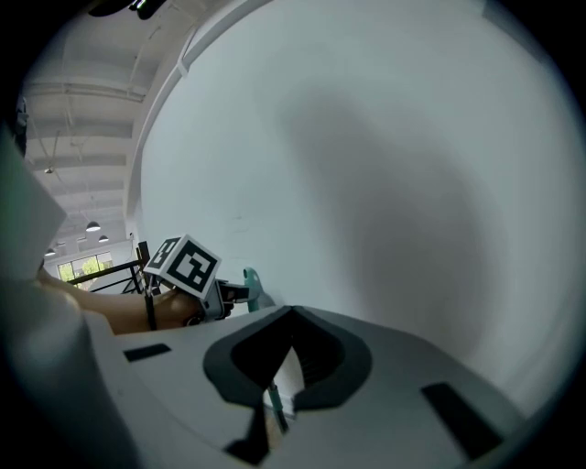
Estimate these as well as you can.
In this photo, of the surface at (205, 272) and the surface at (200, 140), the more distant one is the surface at (200, 140).
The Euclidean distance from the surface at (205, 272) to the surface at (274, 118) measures 28.8 cm.
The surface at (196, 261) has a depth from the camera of 15.6 cm.
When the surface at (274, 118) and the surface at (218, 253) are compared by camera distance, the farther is the surface at (218, 253).
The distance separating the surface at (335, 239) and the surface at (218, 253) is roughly 30.0 cm.
